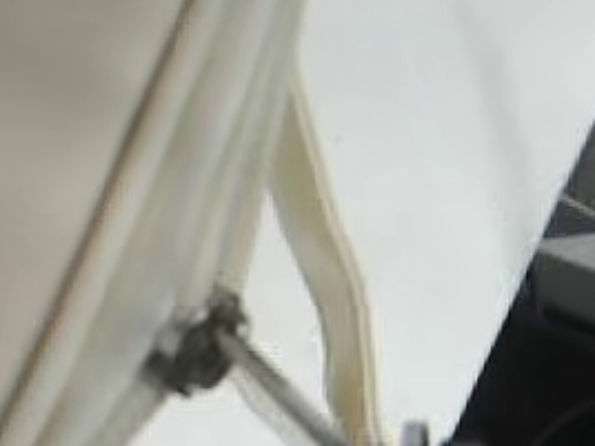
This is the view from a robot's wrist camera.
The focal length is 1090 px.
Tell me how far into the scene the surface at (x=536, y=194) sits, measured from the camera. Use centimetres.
The depth is 29.1 cm.
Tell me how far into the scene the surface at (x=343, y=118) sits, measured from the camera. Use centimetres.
The depth is 28.1 cm.
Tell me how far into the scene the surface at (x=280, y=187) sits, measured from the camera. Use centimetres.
The depth is 27.5 cm.
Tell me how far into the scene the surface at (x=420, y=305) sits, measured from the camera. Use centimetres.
The depth is 28.3 cm.
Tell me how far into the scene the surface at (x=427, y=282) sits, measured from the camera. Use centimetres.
The depth is 28.4 cm.
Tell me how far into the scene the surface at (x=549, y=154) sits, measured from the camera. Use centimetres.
The depth is 29.3 cm.
